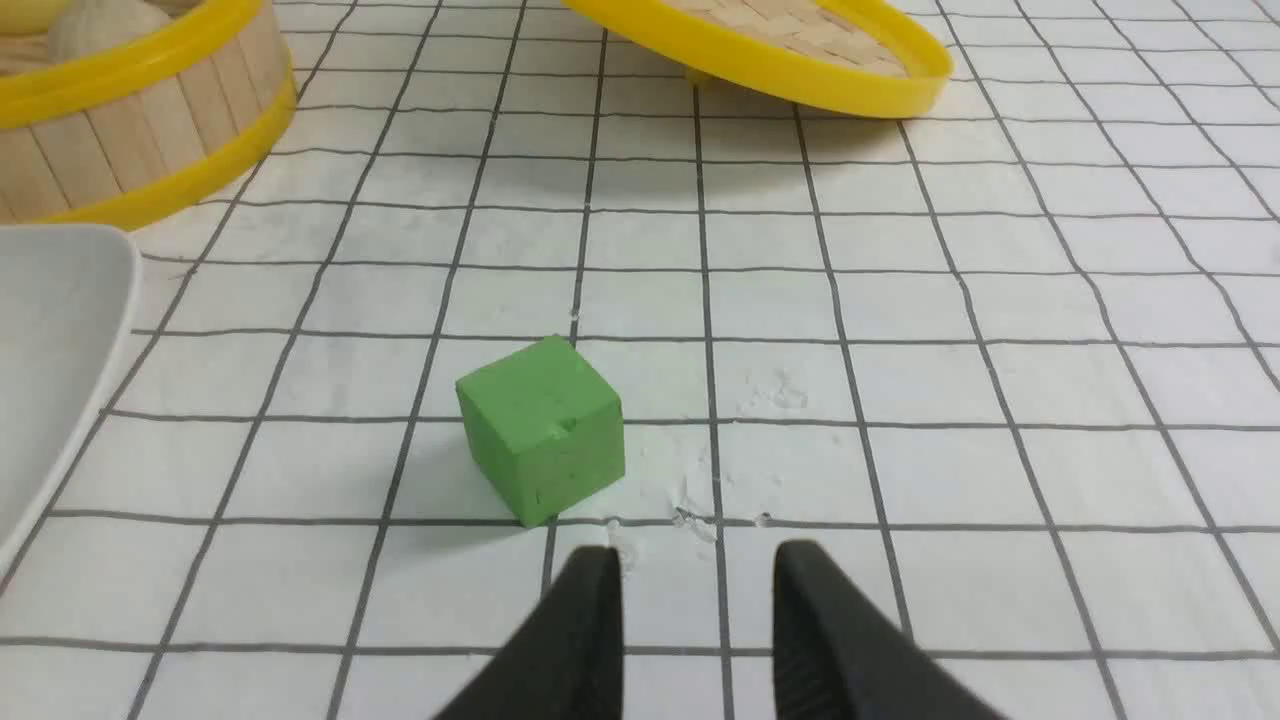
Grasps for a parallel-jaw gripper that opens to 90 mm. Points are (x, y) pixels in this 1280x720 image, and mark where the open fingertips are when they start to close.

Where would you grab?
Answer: [[419, 454], [671, 465]]

